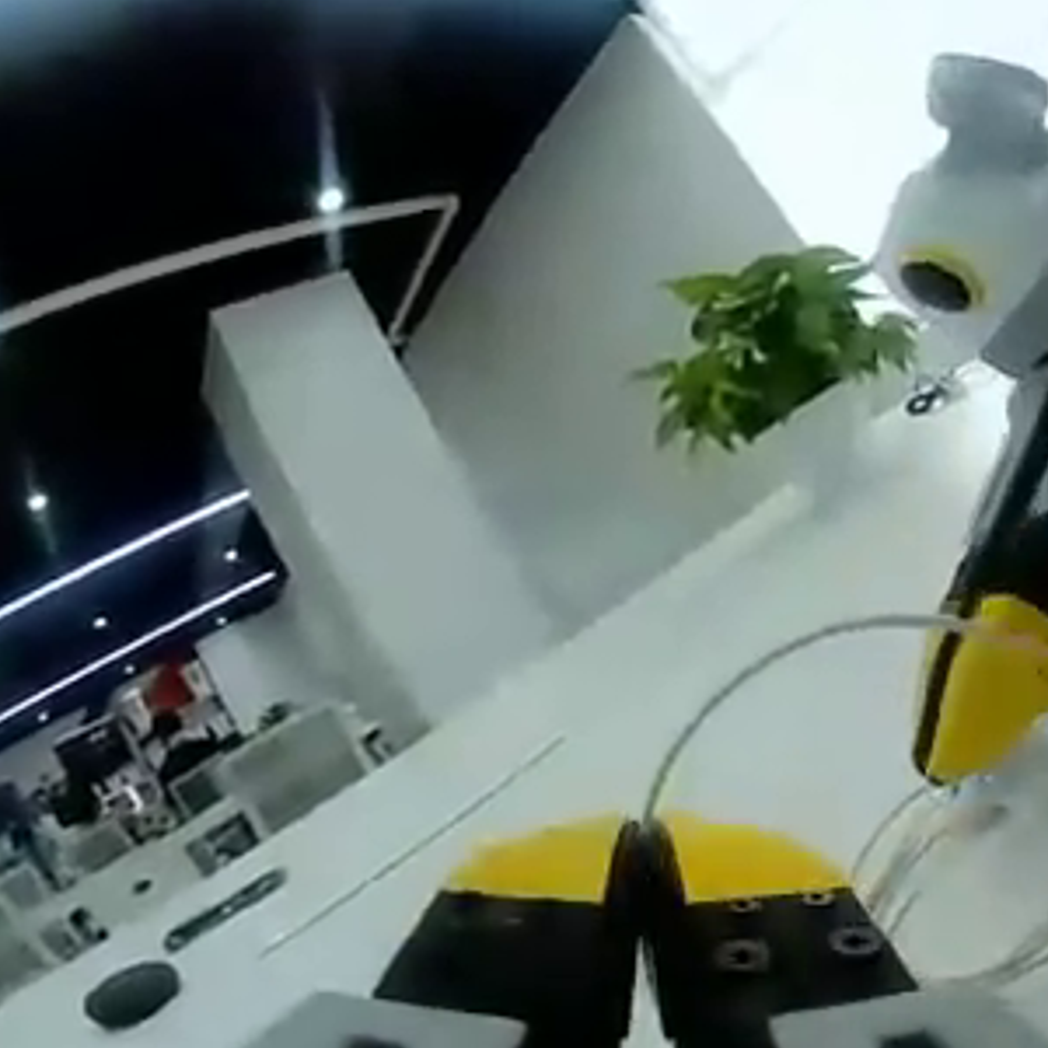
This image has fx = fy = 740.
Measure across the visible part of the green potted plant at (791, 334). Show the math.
Real size ≈ 31.7 cm
Edges: (654, 381), (869, 309)
Size in pixels = √((869 − 654)² + (381 − 309)²) = 227 px
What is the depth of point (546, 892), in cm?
8.4
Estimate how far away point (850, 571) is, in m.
0.528
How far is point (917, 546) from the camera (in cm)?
46.7
